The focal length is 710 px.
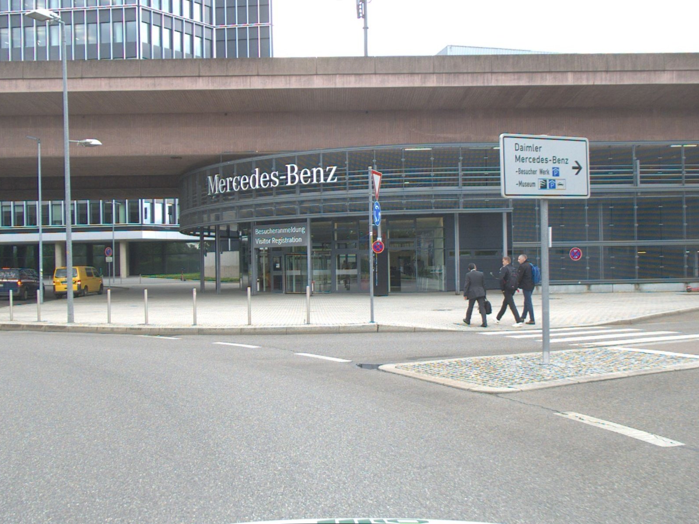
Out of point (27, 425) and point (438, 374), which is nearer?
point (27, 425)

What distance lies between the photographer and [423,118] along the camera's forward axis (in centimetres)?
4044

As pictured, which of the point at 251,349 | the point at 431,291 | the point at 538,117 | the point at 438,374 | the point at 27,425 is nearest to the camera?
the point at 27,425

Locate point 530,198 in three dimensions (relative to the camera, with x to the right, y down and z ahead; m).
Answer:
(2.72, -0.92, 10.65)

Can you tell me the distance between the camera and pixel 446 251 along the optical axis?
3882 centimetres

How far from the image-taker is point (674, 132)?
40983 millimetres

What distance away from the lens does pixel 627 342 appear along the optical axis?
1413 cm

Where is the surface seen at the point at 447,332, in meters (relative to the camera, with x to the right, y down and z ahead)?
(2.29, 1.59, 16.60)

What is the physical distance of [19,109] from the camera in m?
38.6

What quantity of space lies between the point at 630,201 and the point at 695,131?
988cm

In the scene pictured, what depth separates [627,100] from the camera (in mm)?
39842

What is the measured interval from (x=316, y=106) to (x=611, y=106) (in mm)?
17041

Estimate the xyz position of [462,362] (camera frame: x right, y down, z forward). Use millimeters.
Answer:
(1818, 1533, 11359)

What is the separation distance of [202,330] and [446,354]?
22.8 ft

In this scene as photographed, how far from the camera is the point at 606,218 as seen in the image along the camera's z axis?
129 feet

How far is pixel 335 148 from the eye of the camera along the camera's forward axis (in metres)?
35.7

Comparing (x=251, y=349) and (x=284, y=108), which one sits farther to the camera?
(x=284, y=108)

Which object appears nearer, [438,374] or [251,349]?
[438,374]

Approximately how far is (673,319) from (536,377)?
12399 mm

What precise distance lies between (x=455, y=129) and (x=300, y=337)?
1067 inches

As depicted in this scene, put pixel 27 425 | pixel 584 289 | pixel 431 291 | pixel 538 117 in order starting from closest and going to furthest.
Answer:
pixel 27 425 < pixel 584 289 < pixel 431 291 < pixel 538 117

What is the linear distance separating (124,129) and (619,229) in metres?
27.2

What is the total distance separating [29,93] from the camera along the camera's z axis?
36045 mm
